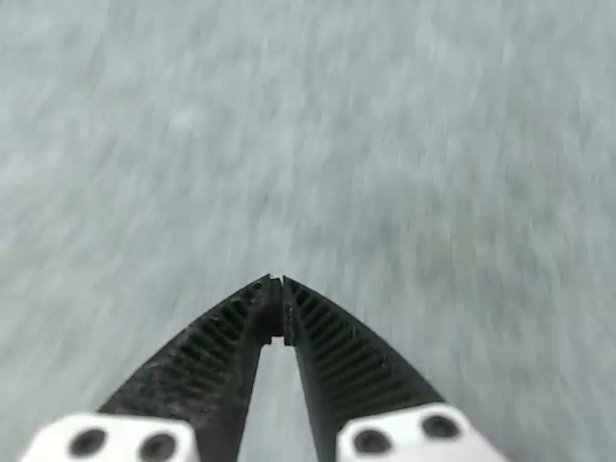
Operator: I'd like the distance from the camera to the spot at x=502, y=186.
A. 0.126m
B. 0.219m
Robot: B
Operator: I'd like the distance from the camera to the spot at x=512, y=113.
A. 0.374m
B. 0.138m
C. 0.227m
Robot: C
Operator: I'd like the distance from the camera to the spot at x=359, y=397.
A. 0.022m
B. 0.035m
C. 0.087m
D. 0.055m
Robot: C
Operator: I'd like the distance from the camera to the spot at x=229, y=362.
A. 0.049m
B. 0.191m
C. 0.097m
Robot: C
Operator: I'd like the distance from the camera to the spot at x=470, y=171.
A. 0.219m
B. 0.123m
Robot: A
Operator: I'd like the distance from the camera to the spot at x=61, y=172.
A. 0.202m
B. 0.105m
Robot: A
